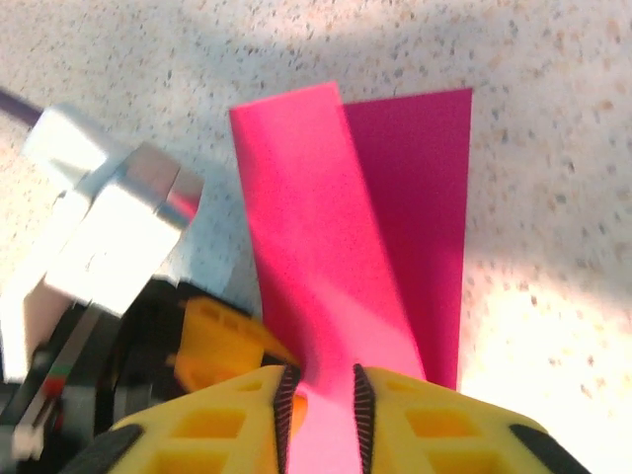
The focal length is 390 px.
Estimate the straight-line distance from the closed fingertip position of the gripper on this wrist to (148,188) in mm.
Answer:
69

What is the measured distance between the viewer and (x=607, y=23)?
0.381 ft

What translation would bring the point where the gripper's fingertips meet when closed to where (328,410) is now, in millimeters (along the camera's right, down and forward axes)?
(4, 44, 86)

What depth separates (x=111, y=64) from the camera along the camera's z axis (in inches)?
10.03

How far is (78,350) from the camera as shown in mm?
124

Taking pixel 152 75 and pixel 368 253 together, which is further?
pixel 152 75

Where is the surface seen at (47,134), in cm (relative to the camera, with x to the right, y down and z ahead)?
(-7.6, -3.0, 10.8)

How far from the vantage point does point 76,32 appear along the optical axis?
27.5cm

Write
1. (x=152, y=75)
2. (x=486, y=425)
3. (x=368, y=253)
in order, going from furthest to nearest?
(x=152, y=75)
(x=368, y=253)
(x=486, y=425)

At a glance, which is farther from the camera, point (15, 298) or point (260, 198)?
point (260, 198)

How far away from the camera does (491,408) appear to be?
0.223ft

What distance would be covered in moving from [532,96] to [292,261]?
0.379 feet

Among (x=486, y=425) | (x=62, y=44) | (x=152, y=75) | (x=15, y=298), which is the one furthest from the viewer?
(x=62, y=44)

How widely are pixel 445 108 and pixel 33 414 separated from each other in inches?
6.49

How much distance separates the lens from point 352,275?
0.167 metres

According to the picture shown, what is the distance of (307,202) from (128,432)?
0.415 feet

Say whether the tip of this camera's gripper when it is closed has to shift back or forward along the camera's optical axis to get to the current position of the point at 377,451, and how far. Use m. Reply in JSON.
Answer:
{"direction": "back", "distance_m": 0.030}

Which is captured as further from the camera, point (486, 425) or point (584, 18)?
point (584, 18)

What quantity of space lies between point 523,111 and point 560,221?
0.128 feet

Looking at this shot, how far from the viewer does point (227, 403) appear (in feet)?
0.234

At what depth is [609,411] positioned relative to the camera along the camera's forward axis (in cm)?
12.2

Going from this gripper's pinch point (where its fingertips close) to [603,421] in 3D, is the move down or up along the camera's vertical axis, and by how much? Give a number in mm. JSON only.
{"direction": "down", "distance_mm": 23}

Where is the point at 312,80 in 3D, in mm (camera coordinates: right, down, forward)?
(-2, -72, 173)

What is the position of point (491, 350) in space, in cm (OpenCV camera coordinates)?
(6.3, 4.0, 14.0)

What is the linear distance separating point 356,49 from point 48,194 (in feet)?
0.937

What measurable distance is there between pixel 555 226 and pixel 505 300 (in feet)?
0.099

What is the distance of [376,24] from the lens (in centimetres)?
15.5
